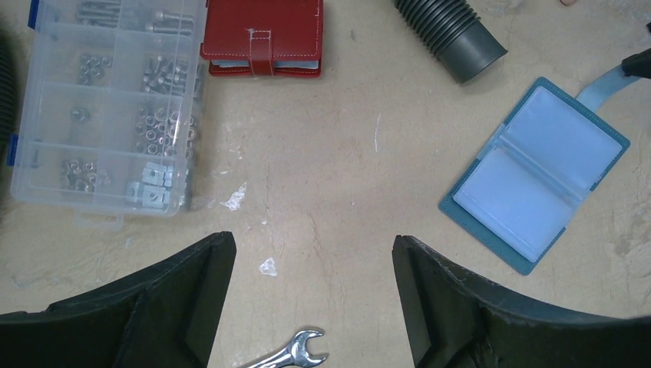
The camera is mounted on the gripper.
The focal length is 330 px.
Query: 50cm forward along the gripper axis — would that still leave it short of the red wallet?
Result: No
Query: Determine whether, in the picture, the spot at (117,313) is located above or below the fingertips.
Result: In the picture, the spot at (117,313) is below the fingertips.
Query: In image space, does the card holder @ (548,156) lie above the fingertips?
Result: Yes.
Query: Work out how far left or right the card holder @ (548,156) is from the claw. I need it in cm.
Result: 20.9cm to the right, roughly.
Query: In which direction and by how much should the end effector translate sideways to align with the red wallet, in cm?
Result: 5.0cm to the left, roughly.
